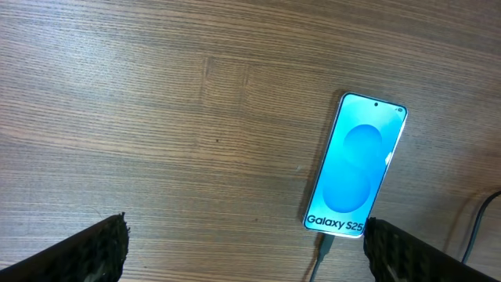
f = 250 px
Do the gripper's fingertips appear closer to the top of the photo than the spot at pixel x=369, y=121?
No.
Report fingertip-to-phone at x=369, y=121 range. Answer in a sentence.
From the end effector fingertips to the phone at x=369, y=121 it is 7.7 in.
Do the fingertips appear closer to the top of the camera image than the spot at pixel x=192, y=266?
Yes.
